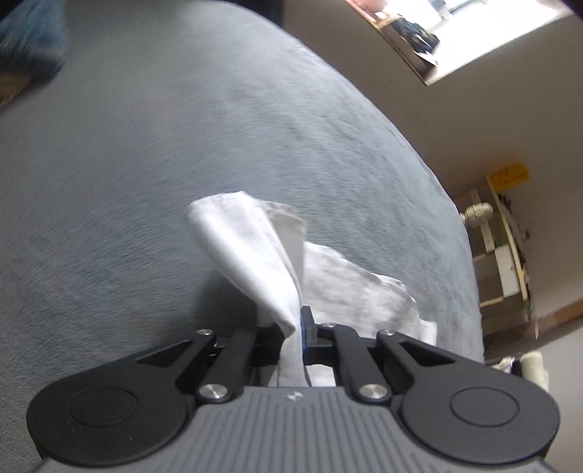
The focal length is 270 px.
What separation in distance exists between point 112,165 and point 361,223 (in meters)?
0.32

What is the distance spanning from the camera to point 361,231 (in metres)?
0.38

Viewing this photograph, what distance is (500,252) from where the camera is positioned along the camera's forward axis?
1180mm

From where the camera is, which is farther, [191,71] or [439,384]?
[191,71]

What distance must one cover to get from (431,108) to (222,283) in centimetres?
149.6

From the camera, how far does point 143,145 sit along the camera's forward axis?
19.7cm

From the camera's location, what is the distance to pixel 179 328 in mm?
173

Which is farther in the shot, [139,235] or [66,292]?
[139,235]

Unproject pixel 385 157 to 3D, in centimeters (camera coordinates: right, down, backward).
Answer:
(19.8, -20.2, -54.7)

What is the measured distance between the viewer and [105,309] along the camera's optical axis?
0.468ft

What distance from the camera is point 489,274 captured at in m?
1.31

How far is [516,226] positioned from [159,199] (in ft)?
6.30

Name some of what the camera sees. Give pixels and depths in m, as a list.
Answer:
- grey bed (146,146): 0.199 m
- white cloth (255,255): 0.154 m

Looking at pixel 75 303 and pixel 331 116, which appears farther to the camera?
pixel 331 116

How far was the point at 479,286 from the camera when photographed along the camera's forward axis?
1.42 metres

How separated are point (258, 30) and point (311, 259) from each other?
1.617 ft

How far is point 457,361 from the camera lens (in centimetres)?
6.7

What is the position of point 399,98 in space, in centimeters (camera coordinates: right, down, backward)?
(55.6, -80.1, -120.1)
